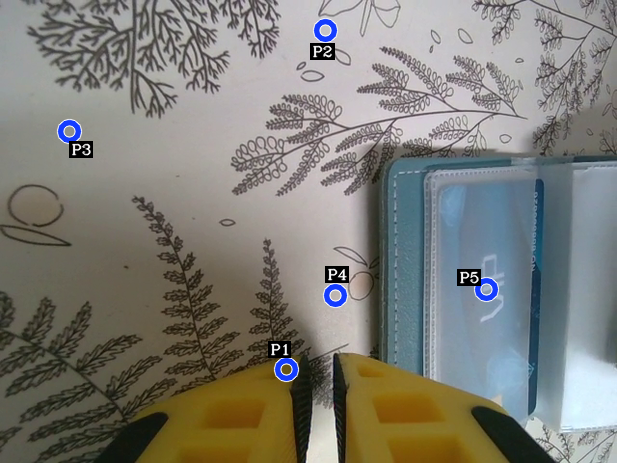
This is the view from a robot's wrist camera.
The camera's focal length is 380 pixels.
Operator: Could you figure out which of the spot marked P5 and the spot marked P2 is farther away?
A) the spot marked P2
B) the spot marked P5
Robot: B)
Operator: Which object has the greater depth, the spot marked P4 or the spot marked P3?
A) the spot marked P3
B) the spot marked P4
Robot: B)
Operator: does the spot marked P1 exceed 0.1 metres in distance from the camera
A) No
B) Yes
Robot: A)
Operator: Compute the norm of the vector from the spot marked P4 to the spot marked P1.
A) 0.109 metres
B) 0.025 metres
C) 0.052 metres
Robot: B)
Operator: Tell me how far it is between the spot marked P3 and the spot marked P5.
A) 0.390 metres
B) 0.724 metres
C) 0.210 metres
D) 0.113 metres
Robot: D)
